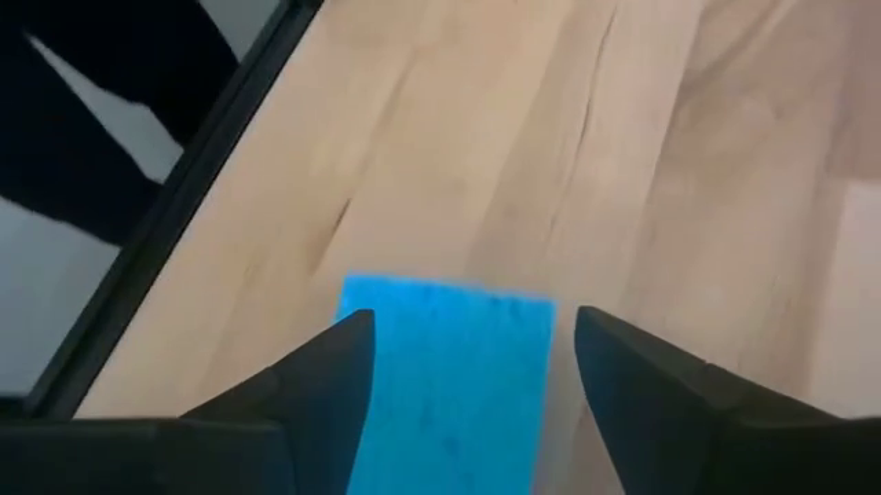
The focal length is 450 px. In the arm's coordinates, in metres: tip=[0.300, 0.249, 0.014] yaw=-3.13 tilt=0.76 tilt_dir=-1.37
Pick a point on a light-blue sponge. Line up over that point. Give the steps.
Light-blue sponge: pixel (446, 378)
Spot straight below the gripper: (484, 335)
Offset right in the image ≈ -0.010 m
Offset up in the image ≈ -0.011 m
Image right, in the arm's axes = (cos(yaw), sin(yaw)) = (cos(-3.13), sin(-3.13)) = (-1.000, -0.012)
Image up, in the arm's axes = (-sin(yaw), cos(yaw)) = (0.012, -1.000)
Move = offset right × image right + offset up × image up = -0.010 × (-1.000, -0.012) + (-0.011) × (0.012, -1.000) = (0.010, 0.011) m
Goal = tip + move = (0.300, 0.249) + (0.010, 0.011) = (0.310, 0.260) m
Distance to move = √(0.010² + 0.011²) = 0.015 m
Lined up before moving (within 0.02 m)? 0.015 < 0.02, so yes
